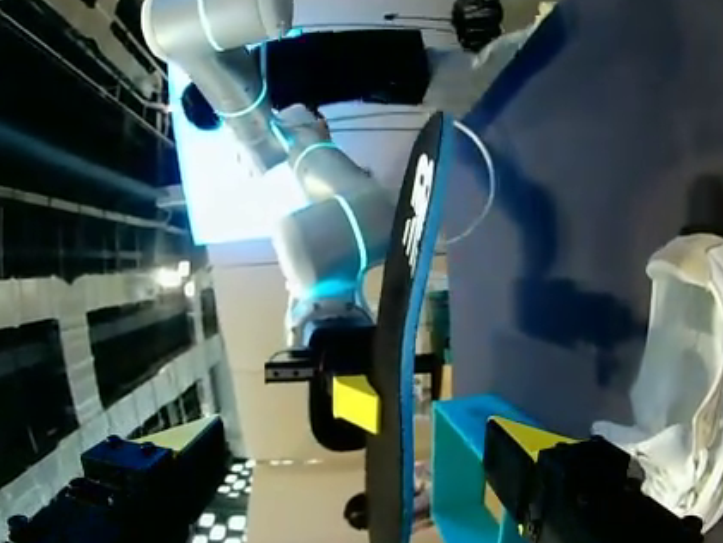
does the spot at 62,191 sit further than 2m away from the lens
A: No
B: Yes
B: Yes
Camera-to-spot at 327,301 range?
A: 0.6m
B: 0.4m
B: 0.4m
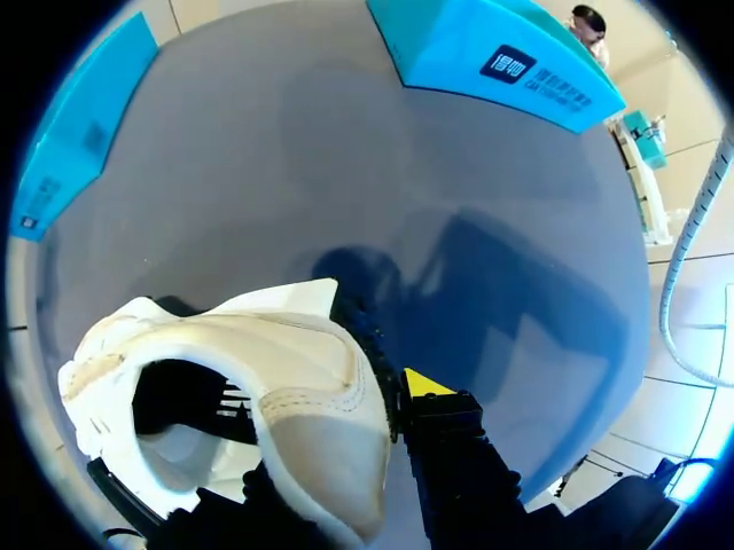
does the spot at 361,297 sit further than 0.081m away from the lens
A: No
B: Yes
B: Yes
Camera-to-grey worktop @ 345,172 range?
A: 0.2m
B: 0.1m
A: 0.2m
